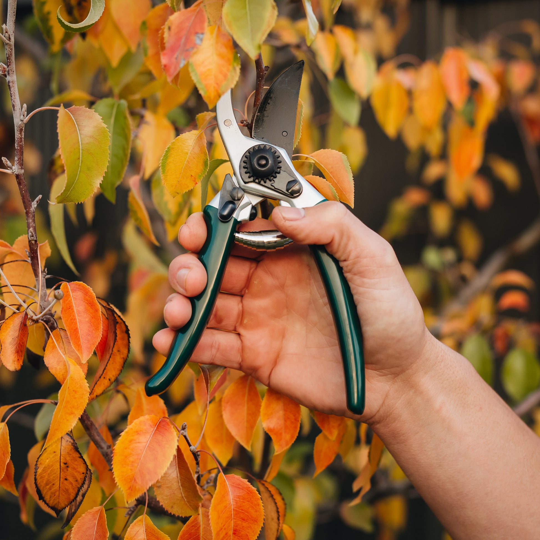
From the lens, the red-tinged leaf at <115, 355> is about 36.6 cm away.
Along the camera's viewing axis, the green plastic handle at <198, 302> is 37.9 cm out.
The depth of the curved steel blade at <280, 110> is 39.6 cm.
